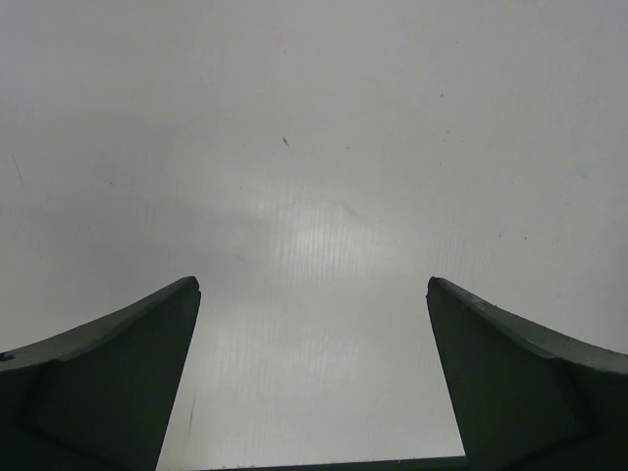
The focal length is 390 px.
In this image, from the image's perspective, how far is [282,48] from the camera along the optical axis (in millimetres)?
293

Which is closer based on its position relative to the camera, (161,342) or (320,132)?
(161,342)

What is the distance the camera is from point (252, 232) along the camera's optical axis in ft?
0.987

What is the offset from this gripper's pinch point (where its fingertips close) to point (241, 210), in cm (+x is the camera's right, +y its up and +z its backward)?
(-5.6, 4.1, -14.7)

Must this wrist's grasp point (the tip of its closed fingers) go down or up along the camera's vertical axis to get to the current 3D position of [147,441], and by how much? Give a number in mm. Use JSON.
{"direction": "down", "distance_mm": 38}

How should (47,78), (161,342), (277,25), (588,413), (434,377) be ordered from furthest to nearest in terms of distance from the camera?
(434,377) > (277,25) > (47,78) > (161,342) > (588,413)

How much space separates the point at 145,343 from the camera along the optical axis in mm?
104

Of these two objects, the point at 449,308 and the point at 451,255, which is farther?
the point at 451,255

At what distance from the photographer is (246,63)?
287mm

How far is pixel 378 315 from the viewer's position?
339 mm

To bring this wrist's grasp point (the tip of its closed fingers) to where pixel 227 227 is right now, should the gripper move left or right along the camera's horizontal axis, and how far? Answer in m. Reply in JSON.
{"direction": "left", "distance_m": 0.067}

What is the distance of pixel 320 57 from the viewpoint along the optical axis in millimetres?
302

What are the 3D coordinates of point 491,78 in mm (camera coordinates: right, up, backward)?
(160, 149, -349)

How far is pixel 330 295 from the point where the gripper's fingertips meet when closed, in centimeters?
17.8

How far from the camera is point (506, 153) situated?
14.25 inches

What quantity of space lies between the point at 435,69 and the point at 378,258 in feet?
0.563

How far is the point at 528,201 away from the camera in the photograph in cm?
37.5

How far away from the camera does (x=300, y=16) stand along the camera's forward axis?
0.968 ft

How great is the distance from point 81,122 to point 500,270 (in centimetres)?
37.5

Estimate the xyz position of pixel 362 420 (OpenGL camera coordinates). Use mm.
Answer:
(42, -161, -345)

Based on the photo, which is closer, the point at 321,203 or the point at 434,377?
the point at 321,203

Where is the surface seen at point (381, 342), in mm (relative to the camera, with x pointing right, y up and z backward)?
(58, -90, -343)

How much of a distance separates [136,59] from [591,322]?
1.640ft

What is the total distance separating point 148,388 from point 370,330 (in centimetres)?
25.4

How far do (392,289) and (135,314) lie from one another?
265 millimetres

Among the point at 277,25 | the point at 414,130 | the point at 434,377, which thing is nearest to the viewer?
the point at 277,25

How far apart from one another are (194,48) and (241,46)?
34 millimetres
